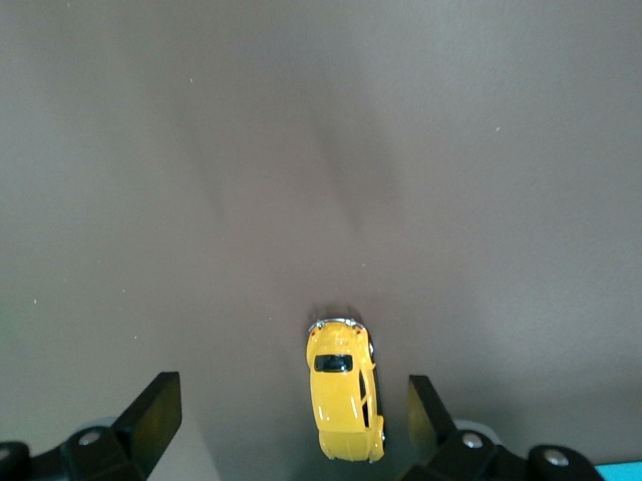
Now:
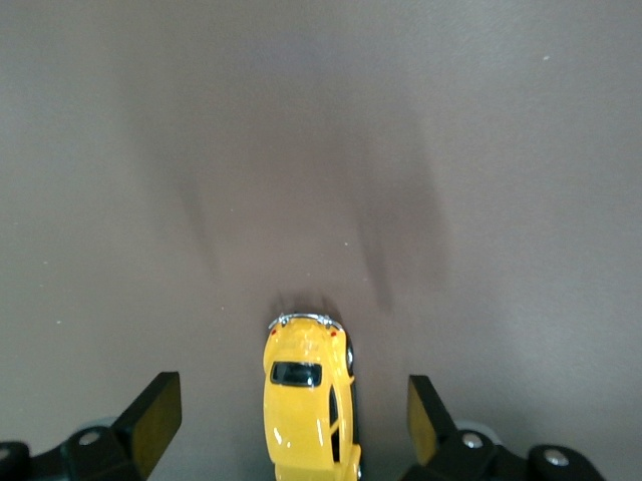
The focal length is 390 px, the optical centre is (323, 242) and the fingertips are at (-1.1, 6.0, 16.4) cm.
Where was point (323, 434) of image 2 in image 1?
[356, 407]
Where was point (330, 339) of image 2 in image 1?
[356, 336]
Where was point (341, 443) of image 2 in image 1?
[369, 413]
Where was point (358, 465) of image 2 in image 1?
[382, 431]
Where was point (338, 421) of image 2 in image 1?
[366, 396]
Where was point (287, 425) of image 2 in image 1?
[328, 403]
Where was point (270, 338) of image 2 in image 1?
[310, 338]
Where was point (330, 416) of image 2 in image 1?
[360, 393]
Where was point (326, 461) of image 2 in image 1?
[359, 426]
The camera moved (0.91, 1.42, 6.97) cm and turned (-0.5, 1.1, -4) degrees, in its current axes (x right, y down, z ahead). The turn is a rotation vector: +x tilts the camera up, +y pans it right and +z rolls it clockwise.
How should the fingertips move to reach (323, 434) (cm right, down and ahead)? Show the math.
In image 1: (356, 407)
Lens distortion: small
With the camera's turn undone = (356, 407) rotated by (0.5, -1.1, 4) degrees = (337, 404)
Shift in y = 404 - 434 = -30 px
Pixels from centre = 404 - 242 = 162 px
Depth = (focal length · move down - pixels from centre · move ahead) / shift = (390 · 1.42 - 162 · 6.97) / (-30) = (553.8 - 1129.14) / (-30) = -575.34 / (-30) = 19.2 cm
Right of the camera = (x - centre x) · depth / focal length = (323 - 323) · 19.2 / 390 = 0.0 cm
Down from the camera = (y - centre y) · depth / focal length = (434 - 242) · 19.2 / 390 = 9.5 cm
Offset = (right, down, depth) - fingertips = (0.0, 9.5, 19.2) - (-1.1, 6.0, 16.4) = (1.1, 3.5, 2.8) cm
Between the fingers? no
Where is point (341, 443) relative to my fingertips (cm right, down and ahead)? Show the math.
In image 1: (369, 413)
Lens distortion: small
With the camera's turn undone = (369, 413) rotated by (0.5, -1.1, 4) degrees = (349, 411)
Shift in y = 411 - 443 = -32 px
Pixels from centre = 411 - 242 = 169 px
Depth = (focal length · move down - pixels from centre · move ahead) / shift = (390 · 1.42 - 169 · 6.97) / (-32) = (553.8 - 1177.93) / (-32) = -624.13 / (-32) = 19.5 cm
Right of the camera = (x - centre x) · depth / focal length = (341 - 323) · 19.5 / 390 = 0.9 cm
Down from the camera = (y - centre y) · depth / focal length = (443 - 242) · 19.5 / 390 = 10.1 cm
Offset = (right, down, depth) - fingertips = (0.9, 10.1, 19.5) - (-1.1, 6.0, 16.4) = (2.0, 4.1, 3.1) cm
Between the fingers? no
